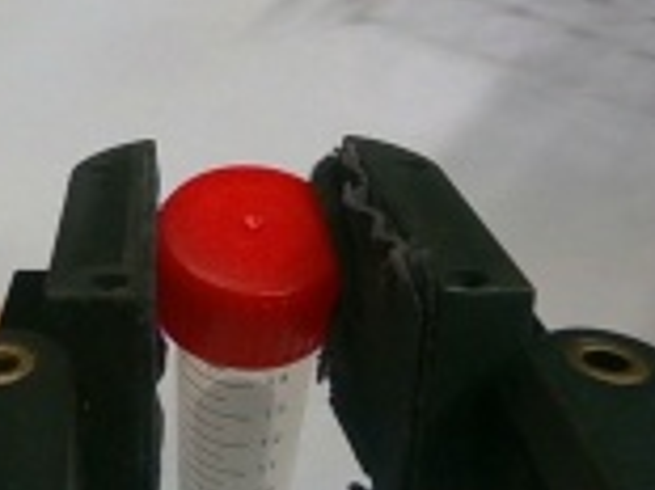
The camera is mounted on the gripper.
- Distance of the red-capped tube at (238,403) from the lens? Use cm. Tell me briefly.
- Roughly 10.0 centimeters.
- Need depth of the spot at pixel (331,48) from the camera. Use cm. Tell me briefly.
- I'd estimate 38.3 centimeters.
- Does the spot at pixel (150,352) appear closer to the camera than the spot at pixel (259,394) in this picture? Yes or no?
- yes
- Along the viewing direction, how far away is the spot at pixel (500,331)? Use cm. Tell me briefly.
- 7.8 centimeters, roughly.
